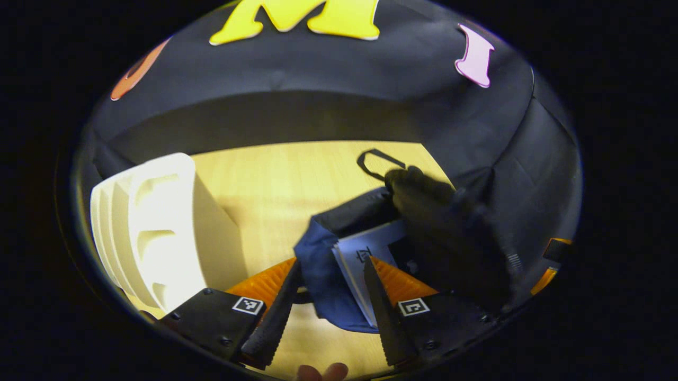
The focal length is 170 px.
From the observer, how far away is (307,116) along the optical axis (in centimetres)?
35.8

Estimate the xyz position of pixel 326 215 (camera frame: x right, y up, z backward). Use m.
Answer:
(-0.020, -0.041, -0.270)

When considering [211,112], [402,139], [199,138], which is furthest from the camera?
[402,139]

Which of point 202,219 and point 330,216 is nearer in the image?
point 202,219

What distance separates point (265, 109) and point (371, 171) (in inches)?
12.07

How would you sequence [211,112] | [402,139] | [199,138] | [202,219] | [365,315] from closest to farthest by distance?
[202,219] < [365,315] < [211,112] < [199,138] < [402,139]

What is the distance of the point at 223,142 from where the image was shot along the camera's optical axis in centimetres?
34.8

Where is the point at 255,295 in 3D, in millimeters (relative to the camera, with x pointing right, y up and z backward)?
(-52, -74, -77)

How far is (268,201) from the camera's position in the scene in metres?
0.322

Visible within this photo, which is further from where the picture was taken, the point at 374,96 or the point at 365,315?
the point at 374,96

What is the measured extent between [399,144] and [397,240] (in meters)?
0.399

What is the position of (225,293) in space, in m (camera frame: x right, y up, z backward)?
(-0.066, -0.067, -0.064)

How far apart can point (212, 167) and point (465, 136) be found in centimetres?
72.7

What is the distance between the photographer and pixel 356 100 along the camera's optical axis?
0.343 m

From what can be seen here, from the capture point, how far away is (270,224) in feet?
0.968

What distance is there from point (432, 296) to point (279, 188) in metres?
0.341

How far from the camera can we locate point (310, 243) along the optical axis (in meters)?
0.250

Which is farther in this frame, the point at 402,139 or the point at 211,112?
the point at 402,139

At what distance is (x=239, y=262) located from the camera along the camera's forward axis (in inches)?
8.41

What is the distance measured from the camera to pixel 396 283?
0.327 ft

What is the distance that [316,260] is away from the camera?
0.237 m

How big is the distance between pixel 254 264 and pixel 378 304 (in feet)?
0.793

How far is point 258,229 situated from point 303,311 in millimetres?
189
